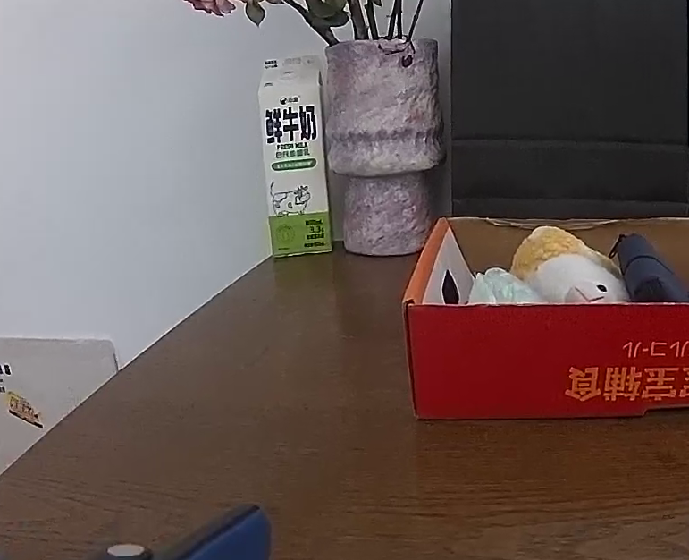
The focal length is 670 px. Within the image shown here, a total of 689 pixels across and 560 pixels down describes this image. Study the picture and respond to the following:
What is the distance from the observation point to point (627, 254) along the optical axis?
0.42 metres

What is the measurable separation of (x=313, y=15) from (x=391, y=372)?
1.410ft

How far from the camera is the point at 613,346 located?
33.5 cm

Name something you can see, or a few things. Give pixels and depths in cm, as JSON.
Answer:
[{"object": "milk carton", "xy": [295, 154], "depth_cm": 76.7}, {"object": "red cardboard box", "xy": [668, 364], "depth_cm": 33.0}, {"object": "plush sheep", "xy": [566, 275], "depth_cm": 41.1}, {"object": "black paper bag", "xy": [570, 78], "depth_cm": 64.4}, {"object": "pale packet", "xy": [499, 288], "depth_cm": 36.4}, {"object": "dark blue pouch", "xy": [651, 279], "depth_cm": 35.3}]

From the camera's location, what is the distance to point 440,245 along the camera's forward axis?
0.50 meters

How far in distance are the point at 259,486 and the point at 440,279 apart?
0.19m

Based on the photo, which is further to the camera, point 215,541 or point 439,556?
point 439,556

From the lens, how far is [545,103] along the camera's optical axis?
659mm

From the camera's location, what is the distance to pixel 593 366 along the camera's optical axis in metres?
0.34

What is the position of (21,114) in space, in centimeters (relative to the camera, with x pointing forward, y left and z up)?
(98.0, 53.8, 27.4)

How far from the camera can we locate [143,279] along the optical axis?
992mm

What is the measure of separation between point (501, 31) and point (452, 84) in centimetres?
7.7

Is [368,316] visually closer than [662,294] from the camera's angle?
No

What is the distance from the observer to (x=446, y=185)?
2.519 ft

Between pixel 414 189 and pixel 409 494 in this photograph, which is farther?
pixel 414 189

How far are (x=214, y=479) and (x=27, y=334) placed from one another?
909 millimetres

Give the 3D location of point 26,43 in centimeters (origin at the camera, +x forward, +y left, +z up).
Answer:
(94.4, 52.7, 38.2)

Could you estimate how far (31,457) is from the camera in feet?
1.27
